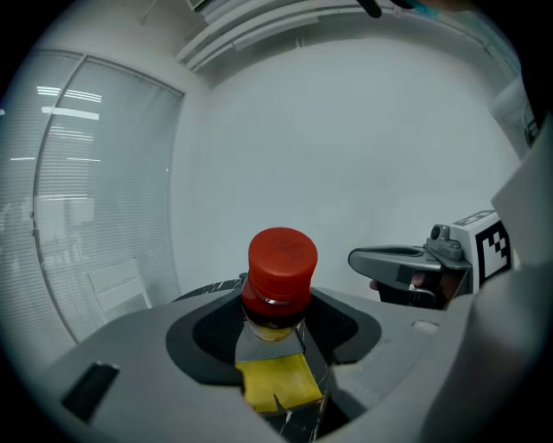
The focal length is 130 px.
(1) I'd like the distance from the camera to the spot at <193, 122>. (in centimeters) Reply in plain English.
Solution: Roughly 103.3 centimeters from the viewpoint.
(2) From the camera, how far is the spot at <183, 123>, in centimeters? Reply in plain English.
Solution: It's roughly 93.7 centimeters from the lens.
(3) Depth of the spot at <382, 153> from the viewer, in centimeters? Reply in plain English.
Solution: About 55.2 centimeters from the camera.
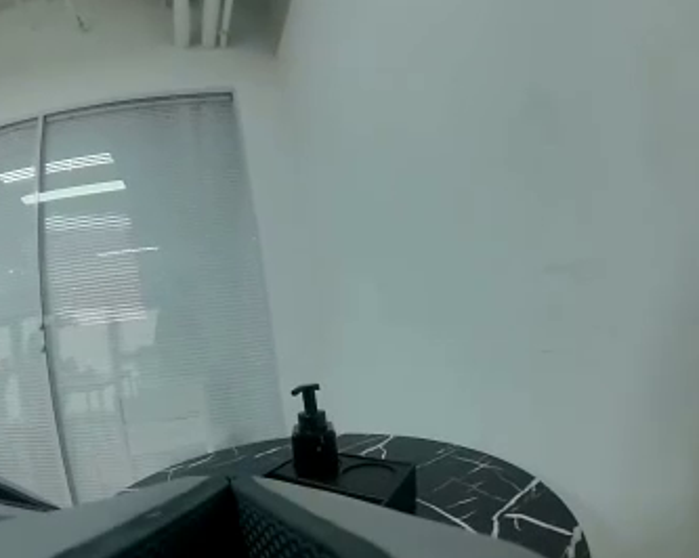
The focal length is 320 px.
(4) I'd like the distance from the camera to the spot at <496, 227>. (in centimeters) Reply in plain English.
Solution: Roughly 66.8 centimeters from the viewpoint.
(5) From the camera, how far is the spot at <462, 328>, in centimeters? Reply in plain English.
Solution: It's roughly 75.0 centimeters from the lens.
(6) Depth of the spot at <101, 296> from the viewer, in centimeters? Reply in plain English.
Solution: About 115.7 centimeters from the camera.
